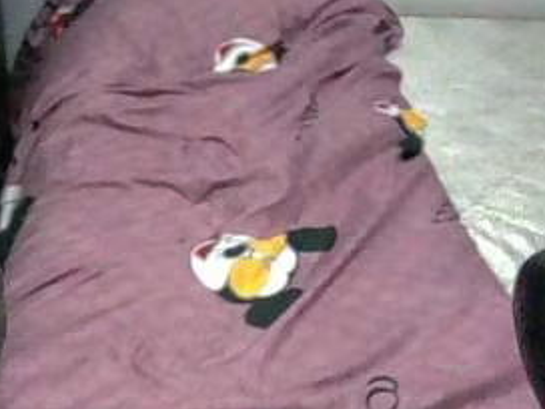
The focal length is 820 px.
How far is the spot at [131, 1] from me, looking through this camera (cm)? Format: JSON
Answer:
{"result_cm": 109.8}
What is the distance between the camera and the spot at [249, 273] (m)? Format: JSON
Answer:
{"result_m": 0.703}
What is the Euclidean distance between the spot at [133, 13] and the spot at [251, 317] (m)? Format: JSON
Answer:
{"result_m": 0.563}
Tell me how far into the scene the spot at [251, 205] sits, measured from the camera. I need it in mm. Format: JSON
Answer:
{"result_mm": 776}
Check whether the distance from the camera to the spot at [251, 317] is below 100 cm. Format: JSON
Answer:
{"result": true}
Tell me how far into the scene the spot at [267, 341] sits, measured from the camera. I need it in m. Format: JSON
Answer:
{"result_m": 0.636}
